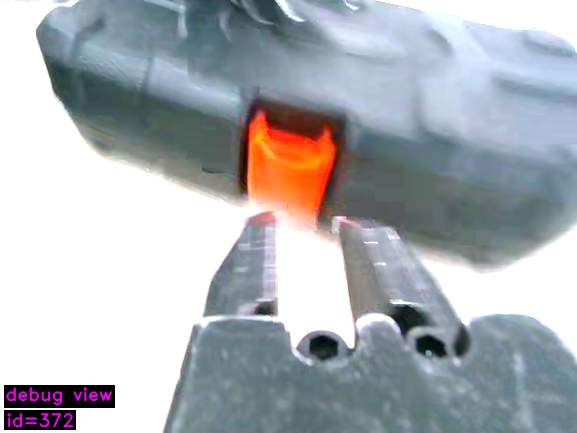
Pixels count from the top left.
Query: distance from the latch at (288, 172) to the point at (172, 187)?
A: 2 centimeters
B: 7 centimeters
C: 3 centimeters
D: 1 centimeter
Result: B: 7 centimeters
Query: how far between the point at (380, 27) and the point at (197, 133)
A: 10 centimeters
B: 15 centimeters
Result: A: 10 centimeters
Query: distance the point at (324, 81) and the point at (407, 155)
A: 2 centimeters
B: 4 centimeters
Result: B: 4 centimeters
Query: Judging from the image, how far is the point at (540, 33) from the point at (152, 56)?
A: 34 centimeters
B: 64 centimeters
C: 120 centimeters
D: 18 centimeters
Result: D: 18 centimeters
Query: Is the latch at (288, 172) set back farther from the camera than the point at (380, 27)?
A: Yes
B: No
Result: B: No
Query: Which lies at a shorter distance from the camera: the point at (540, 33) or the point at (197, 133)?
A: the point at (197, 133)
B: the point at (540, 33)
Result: A: the point at (197, 133)
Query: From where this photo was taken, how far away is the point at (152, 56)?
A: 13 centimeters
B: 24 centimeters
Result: A: 13 centimeters
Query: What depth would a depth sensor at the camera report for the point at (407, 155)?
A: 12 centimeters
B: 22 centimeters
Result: A: 12 centimeters
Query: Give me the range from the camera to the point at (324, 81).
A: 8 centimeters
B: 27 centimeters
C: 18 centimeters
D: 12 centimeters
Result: D: 12 centimeters
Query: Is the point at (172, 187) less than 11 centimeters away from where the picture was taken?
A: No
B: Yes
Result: A: No
